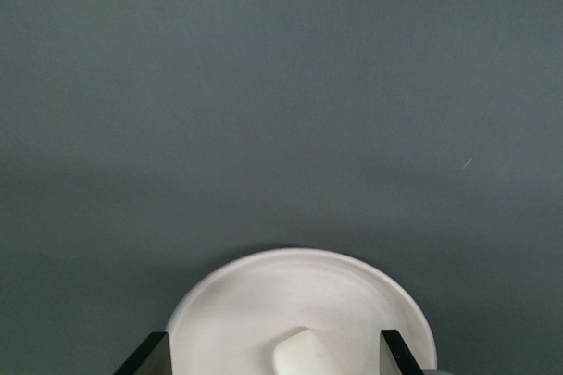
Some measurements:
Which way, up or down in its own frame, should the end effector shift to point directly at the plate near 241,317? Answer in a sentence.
In the gripper's own frame, the vertical direction toward the plate near 241,317 is down.
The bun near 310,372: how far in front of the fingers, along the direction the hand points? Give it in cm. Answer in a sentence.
To be level with the bun near 310,372, the gripper must still advance 11.1 centimetres.
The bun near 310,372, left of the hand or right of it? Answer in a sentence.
With respect to the fingers, the bun near 310,372 is located on the right.
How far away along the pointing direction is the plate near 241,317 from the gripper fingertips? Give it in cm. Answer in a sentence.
Measured along the approach axis, the fingertips are short of the plate near 241,317 by 10.2 centimetres.
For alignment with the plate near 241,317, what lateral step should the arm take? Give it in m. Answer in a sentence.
Measured sideways from the fingers, the position of the plate near 241,317 is 0.033 metres to the left.
